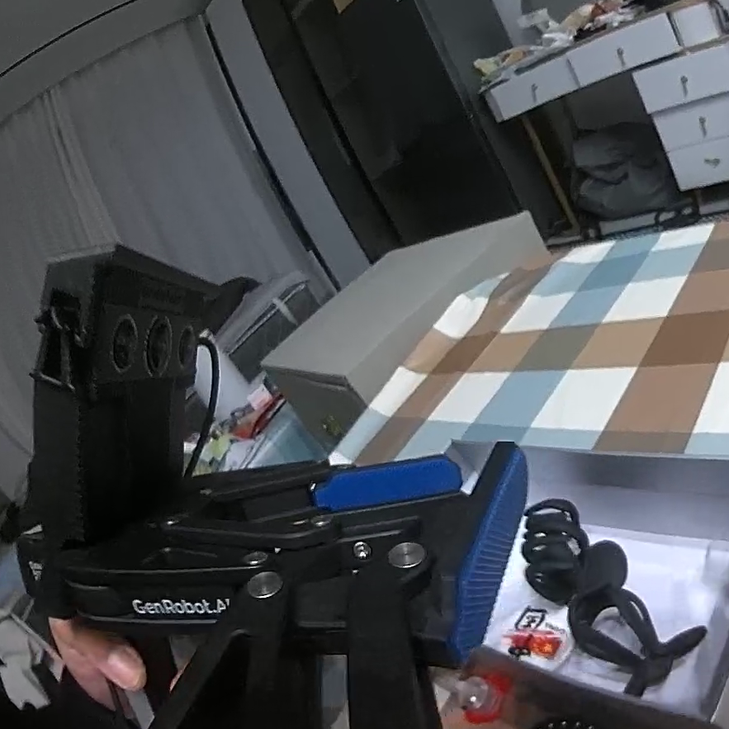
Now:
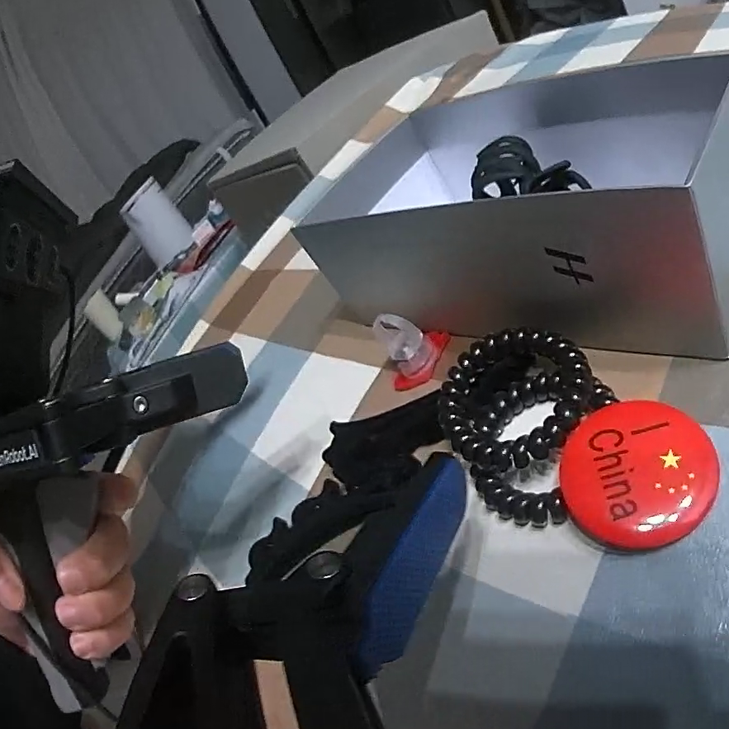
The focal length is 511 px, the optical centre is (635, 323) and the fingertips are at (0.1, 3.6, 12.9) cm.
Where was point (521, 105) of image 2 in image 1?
[568, 464]
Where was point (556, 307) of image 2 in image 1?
[605, 696]
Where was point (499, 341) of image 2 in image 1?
[558, 725]
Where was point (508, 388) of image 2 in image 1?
out of view
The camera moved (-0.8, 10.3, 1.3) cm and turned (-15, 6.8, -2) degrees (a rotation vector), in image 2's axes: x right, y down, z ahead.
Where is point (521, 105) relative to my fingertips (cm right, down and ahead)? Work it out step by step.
In image 1: (568, 464)
Lens distortion: too large to triangulate
Depth by eye ≈ 21.5 cm
Right of the camera ≈ -5.2 cm
Down from the camera ≈ -10.0 cm
From the fingertips = (right, down, depth) − fingertips = (-5.2, -10.0, 21.5) − (0.1, 3.6, 12.9) = (-5.3, -13.6, 8.6) cm
Between the fingers? no
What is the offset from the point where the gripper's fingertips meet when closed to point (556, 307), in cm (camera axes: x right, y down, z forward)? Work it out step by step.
In image 1: (605, 696)
Lens distortion: too large to triangulate
Depth by eye ≈ 16.3 cm
Right of the camera = (x − centre x) × depth / focal length = (556 − 635) × 16.3 / 511 = -2.5 cm
Down from the camera = (y − centre y) × depth / focal length = (307 − 323) × 16.3 / 511 = -0.5 cm
From the fingertips = (right, down, depth) − fingertips = (-2.5, -0.5, 16.3) − (0.1, 3.6, 12.9) = (-2.6, -4.1, 3.4) cm
Between the fingers? no
